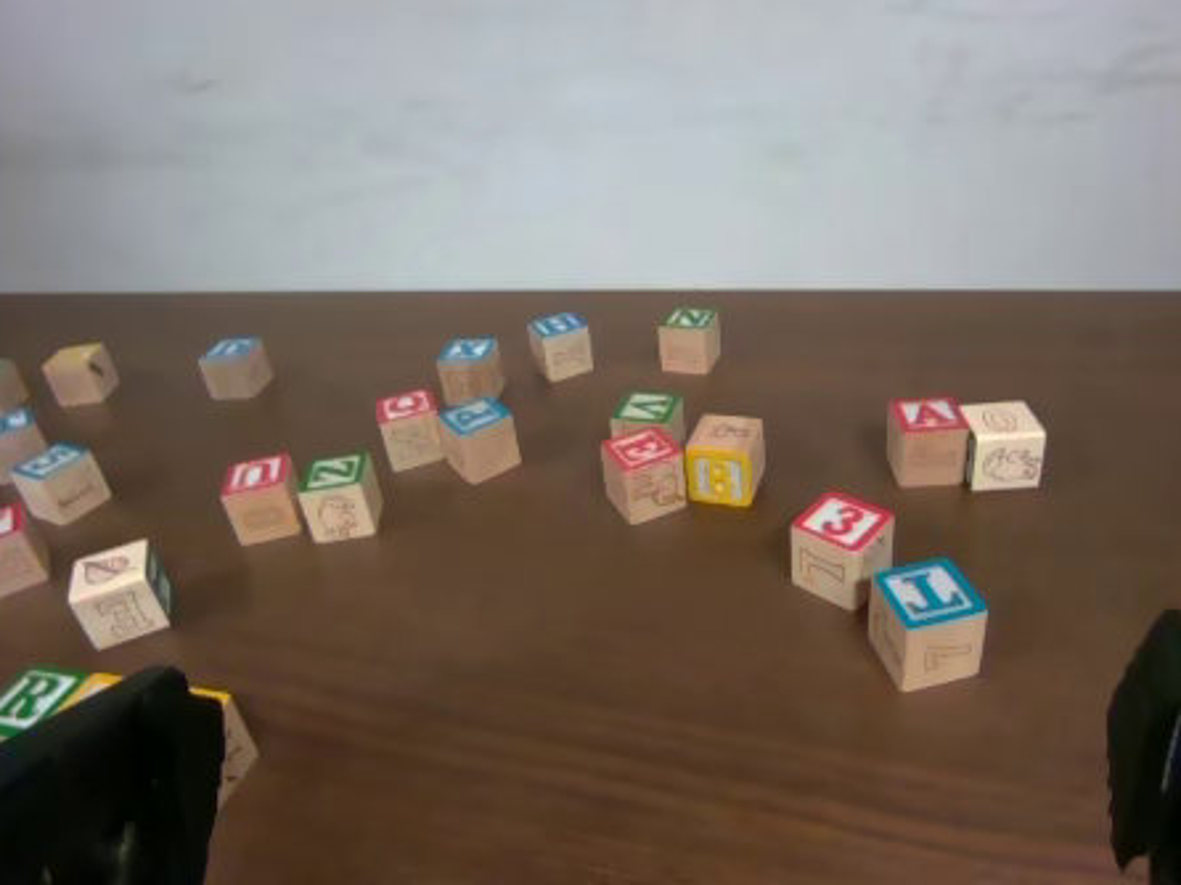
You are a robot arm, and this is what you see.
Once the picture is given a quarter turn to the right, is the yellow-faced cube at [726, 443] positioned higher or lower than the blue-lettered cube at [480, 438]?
lower
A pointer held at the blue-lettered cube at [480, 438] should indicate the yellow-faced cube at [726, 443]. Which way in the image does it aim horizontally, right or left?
right
